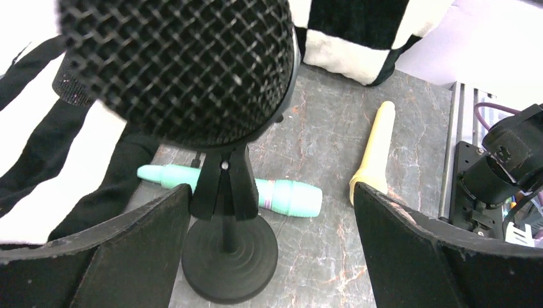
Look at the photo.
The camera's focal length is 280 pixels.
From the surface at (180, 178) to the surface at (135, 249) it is 10.4 inches.
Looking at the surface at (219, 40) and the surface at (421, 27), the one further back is the surface at (421, 27).
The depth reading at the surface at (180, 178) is 13.5 inches.
